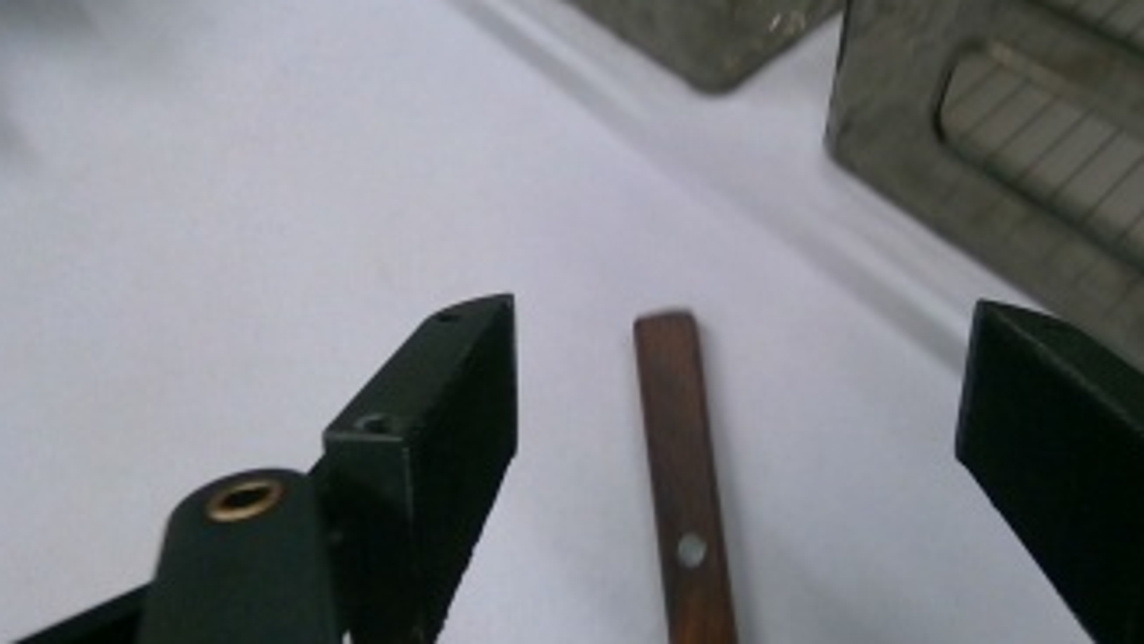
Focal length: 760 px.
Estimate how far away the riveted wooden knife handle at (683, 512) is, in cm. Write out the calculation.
True size ≈ 1.4 cm
Edge pixels: (655, 516), (717, 509)
Size in pixels = sqrt((717 - 655)^2 + (516 - 509)^2) = 62 px
Distance from the camera = focal length * true size / size in pixels = 760 * 1.4 / 62 = 17.2 cm
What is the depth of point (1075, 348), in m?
0.08
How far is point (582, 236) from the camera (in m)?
0.22
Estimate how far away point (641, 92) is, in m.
0.25
